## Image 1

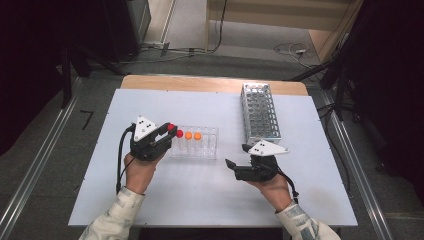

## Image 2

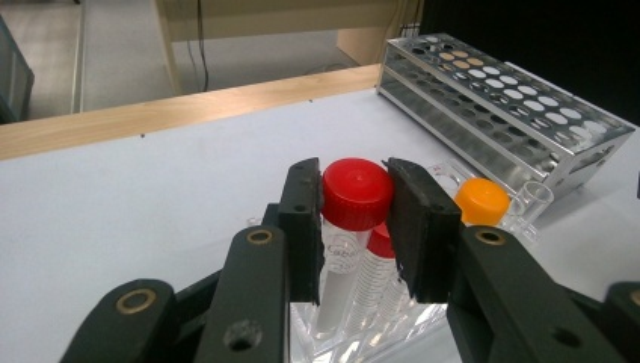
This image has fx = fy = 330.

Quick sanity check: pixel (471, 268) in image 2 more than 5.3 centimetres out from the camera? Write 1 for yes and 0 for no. 1
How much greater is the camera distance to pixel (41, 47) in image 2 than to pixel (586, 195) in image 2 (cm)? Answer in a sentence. I'd say 165.7 centimetres.
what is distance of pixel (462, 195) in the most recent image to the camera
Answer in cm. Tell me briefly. About 14.1 centimetres.
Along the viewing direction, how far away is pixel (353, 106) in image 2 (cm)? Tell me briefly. 42.2 centimetres or so.
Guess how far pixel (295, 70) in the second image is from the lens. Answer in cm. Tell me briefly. Depth: 205.9 centimetres.
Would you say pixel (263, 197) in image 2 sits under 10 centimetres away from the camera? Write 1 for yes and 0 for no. 0
